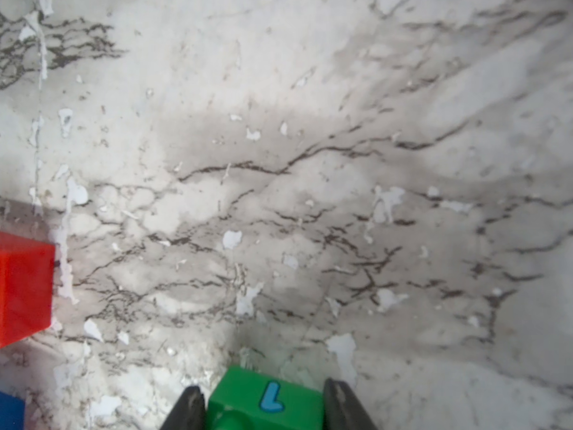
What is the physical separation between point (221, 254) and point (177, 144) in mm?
37

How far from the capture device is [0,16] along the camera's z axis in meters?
0.115

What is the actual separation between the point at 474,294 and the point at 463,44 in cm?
6.2

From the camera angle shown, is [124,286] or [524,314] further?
[124,286]

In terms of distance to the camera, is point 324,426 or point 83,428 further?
point 83,428

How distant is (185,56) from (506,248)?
0.353 feet

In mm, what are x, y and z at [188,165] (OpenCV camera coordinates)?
(-33, -15, 104)

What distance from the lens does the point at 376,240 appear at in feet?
0.312

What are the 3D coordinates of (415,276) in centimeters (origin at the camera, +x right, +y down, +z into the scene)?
(3.6, 1.7, 9.4)

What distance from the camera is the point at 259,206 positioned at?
101 millimetres

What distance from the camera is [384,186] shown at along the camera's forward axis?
94 mm

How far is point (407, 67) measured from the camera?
0.092 metres

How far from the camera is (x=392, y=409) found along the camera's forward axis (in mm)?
96

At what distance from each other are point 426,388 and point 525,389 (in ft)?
0.080

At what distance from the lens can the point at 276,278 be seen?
3.96 inches

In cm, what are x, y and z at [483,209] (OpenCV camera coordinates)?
(5.2, -0.1, 9.0)

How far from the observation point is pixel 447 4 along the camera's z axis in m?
0.090

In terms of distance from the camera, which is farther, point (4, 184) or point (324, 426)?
point (4, 184)

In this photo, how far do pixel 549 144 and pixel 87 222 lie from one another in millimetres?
143

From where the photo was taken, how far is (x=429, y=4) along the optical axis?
0.297 ft
